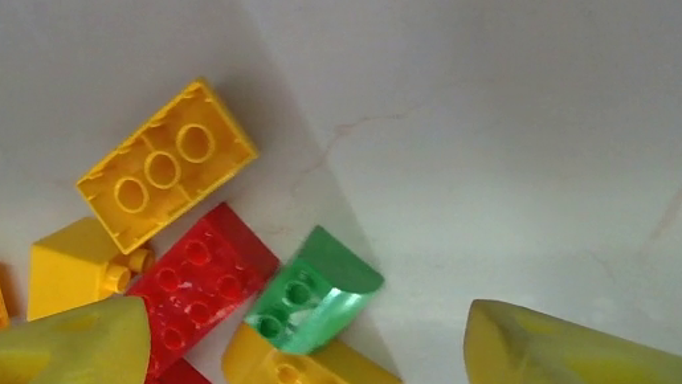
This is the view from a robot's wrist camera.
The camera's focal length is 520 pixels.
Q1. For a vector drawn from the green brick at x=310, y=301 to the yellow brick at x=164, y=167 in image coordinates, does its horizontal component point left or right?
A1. left

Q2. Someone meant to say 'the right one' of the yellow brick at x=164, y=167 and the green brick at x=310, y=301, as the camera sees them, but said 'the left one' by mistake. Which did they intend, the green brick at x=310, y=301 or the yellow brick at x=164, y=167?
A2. the green brick

